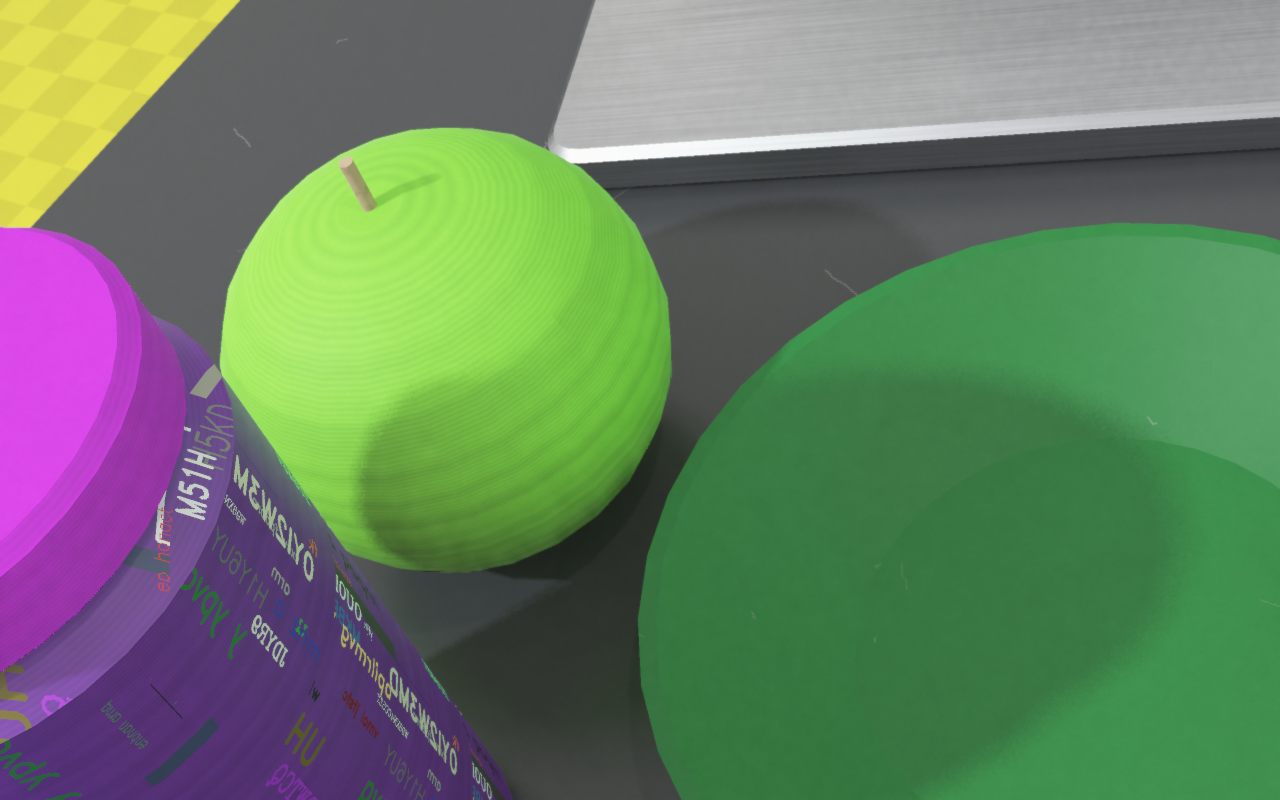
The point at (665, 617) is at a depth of twenty-nine centimetres.
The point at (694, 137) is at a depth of thirty-eight centimetres.
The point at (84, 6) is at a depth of one hundred eighty-two centimetres.
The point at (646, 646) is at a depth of twenty-nine centimetres.
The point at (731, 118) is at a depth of thirty-eight centimetres.
